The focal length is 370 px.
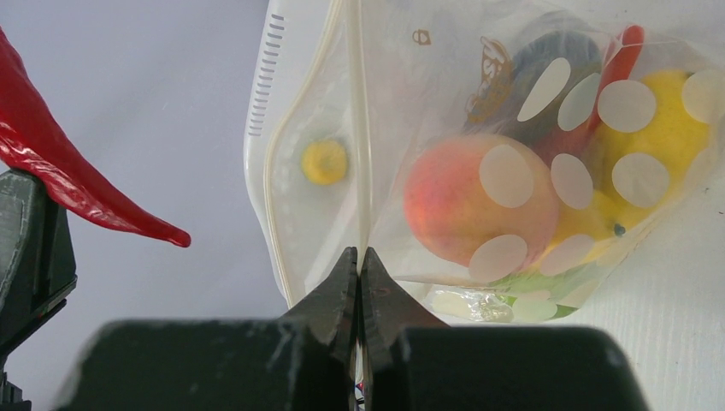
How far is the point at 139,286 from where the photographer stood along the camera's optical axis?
719 millimetres

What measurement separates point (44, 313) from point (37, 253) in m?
0.047

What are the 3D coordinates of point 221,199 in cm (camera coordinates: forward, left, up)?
(74.8, 27.5, 0.6)

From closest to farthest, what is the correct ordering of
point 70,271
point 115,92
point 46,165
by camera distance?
point 46,165 → point 70,271 → point 115,92

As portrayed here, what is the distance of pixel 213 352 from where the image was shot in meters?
0.031

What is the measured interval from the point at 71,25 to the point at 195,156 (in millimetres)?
298

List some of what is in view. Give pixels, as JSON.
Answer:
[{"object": "zipper", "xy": [355, 128]}, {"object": "clear dotted zip-top bag", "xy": [547, 172]}]

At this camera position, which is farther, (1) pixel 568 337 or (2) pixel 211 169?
(2) pixel 211 169

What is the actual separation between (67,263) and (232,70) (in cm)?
60.8

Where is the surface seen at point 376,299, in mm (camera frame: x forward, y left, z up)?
(89, -5, -23)

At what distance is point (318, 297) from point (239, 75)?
73.9 cm

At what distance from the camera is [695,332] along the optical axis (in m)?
0.228

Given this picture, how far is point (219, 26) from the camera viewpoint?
0.724 m

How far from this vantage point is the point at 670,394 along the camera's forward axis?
0.241 meters

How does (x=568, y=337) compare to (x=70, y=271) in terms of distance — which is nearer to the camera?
(x=568, y=337)

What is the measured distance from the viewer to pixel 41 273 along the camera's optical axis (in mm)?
190

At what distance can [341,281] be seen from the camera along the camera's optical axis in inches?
4.02

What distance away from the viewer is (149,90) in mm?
696
